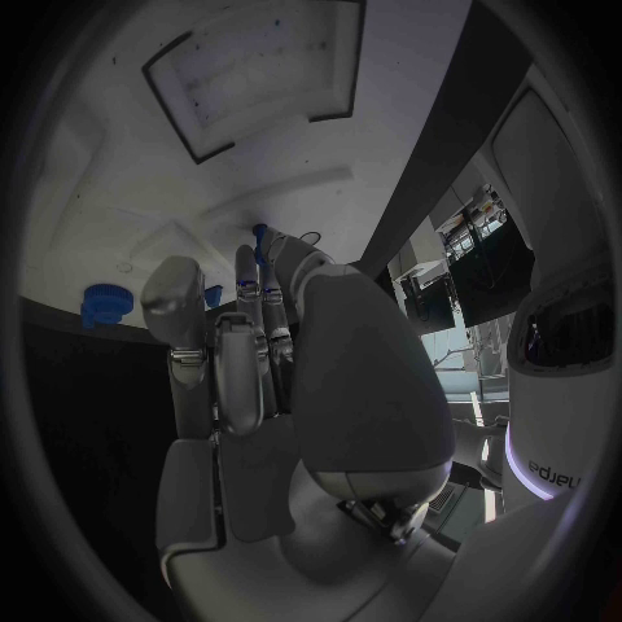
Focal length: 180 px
Give the 3D distance separating point 327,153 and point 347,250. No need to be exact. Say it as you would aloud.
Answer:
One hundred forty-two millimetres
How far away does point 393,136 sit from the point where this was shot? No need to be exact. Say it as you would aloud.
Answer:
Eighty-three millimetres
If I'm looking through this camera, how far away is point 416,240? No need to be exact. Say it as you would aloud.
Answer:
One thousand two hundred ninety-three millimetres
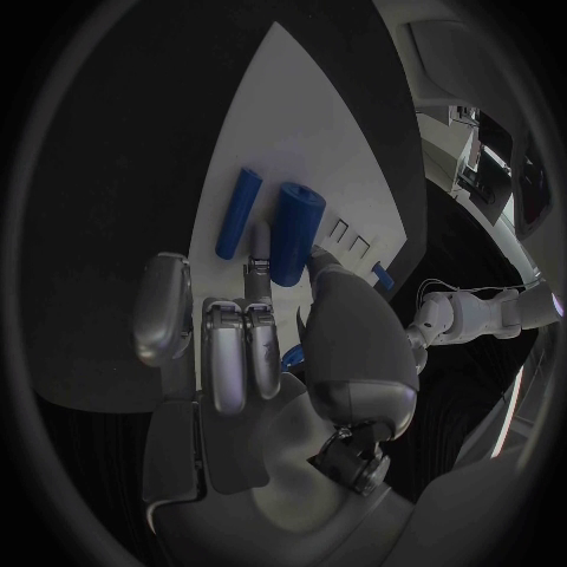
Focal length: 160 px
Give the 3D distance separating point 281,131 and point 354,191. No need to be exact. Say it as you would aloud.
Answer:
Ninety-eight millimetres
How far away does point 182,221 sit from the point where this was shot? No need to be exact. Say it as you would aloud.
Answer:
Ninety-two millimetres
If I'm looking through this camera, how far away is point 373,143? No need to be exact. Say it as you would aloud.
Answer:
One hundred twenty millimetres
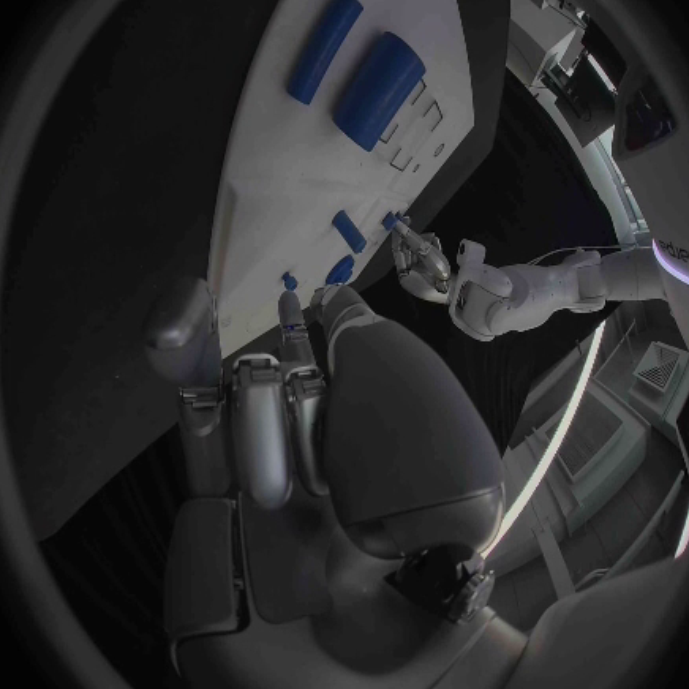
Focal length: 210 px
Give the 3D distance separating point 179,263 and point 301,141. No need to be exact. Say it as you would aloud.
Answer:
One hundred three millimetres
How far away does point 182,258 sit from the point where this was shot? No need to be exact. Say it as you would aloud.
Answer:
One hundred fourteen millimetres
If I'm looking through this camera, how far away is point 446,166? No need to be exact. Say it as you would aloud.
Answer:
Three hundred fifty millimetres
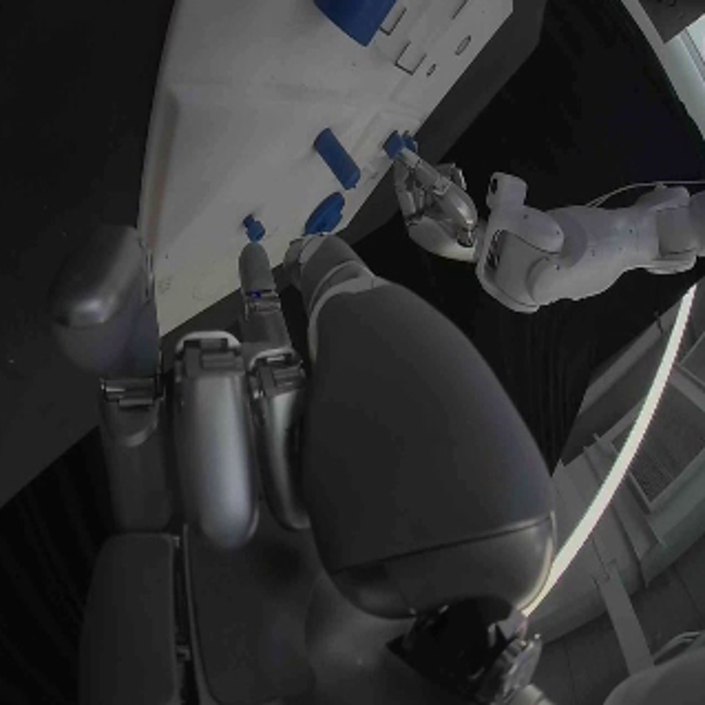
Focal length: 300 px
Give the 3D distance separating point 350,104 and point 374,184. No need to be exact. Say it as you would aloud.
Answer:
Two hundred forty-eight millimetres
How far away does point 197,65 sit from the point where this was shot? No need to be exact. Say it as you would aloud.
Answer:
Eighty-seven millimetres
If I'm looking through this camera, how far away is point 412,146? No need to be exact. Say it as you would aloud.
Answer:
Three hundred twenty-six millimetres
